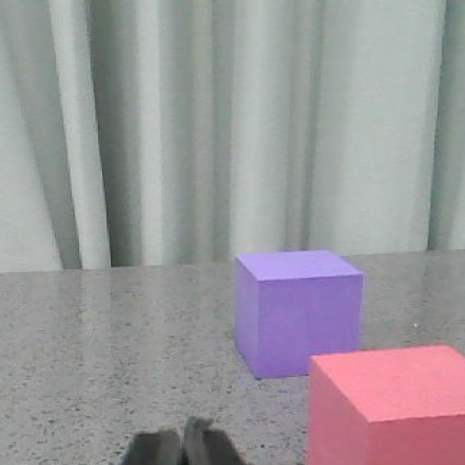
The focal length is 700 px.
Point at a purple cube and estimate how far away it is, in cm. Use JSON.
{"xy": [297, 298], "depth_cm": 39.4}
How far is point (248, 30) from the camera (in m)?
0.611
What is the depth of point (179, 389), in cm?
39.7
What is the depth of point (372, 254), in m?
0.685
